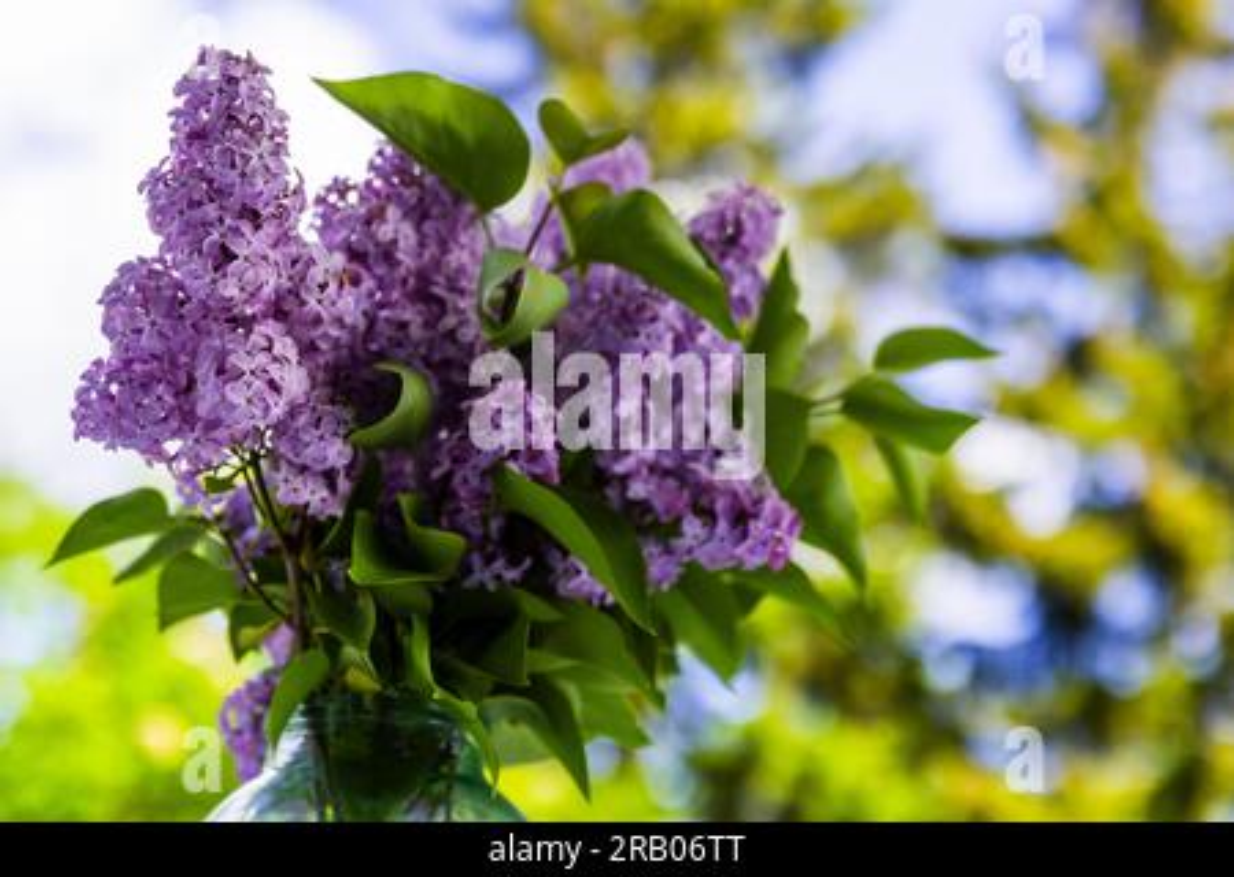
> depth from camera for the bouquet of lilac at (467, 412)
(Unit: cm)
100.5 centimetres
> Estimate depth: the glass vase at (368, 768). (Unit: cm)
101.5 centimetres
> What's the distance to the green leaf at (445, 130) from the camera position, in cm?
101.9 centimetres
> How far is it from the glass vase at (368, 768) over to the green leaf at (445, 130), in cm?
24.2 centimetres
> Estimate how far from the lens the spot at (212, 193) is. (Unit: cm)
93.9 centimetres
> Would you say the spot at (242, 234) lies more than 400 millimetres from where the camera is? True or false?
true
